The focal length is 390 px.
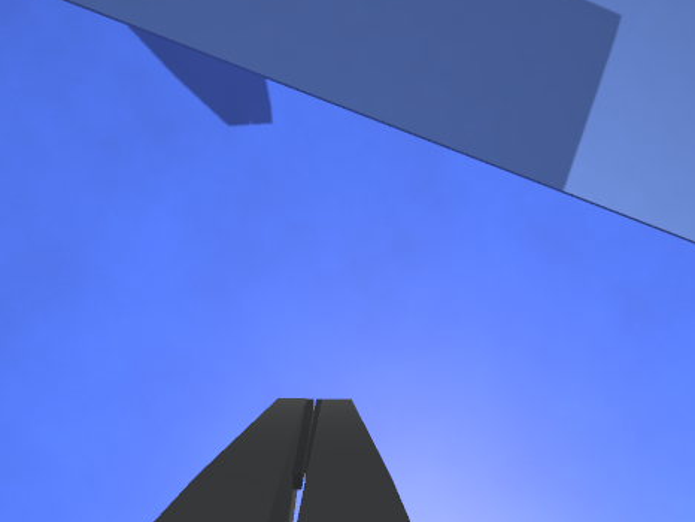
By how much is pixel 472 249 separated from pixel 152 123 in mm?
160

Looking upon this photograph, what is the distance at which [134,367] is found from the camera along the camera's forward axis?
0.590 ft

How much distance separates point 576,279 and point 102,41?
0.820 ft

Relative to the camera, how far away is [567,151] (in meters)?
0.86

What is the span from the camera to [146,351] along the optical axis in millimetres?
180

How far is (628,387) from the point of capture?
0.19 m

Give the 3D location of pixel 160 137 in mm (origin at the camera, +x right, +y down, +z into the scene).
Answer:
(-85, -56, 181)

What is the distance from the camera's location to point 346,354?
7.30 inches

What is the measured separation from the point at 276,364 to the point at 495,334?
0.11m

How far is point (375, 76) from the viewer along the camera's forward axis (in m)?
0.83

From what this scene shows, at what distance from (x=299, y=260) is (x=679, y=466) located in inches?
8.66

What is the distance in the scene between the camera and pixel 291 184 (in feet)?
0.60

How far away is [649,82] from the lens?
0.87 meters

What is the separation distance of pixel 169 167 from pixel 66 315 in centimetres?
8.1

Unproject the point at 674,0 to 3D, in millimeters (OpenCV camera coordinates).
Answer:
(745, -593, 876)

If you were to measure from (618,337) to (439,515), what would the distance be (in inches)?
4.93

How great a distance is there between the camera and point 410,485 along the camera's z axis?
0.19 metres

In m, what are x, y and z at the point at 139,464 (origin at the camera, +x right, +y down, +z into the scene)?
(-0.095, 0.093, 0.180)
